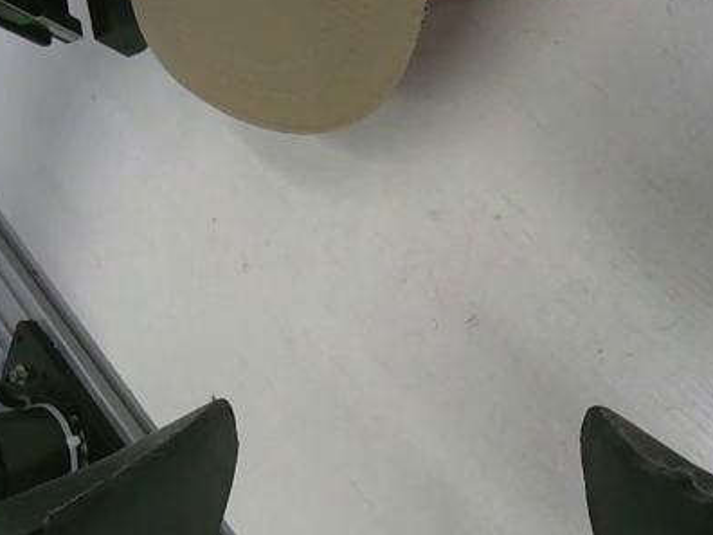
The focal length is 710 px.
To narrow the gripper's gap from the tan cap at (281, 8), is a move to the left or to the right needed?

left

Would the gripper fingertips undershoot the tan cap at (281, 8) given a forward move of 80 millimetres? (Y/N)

Y

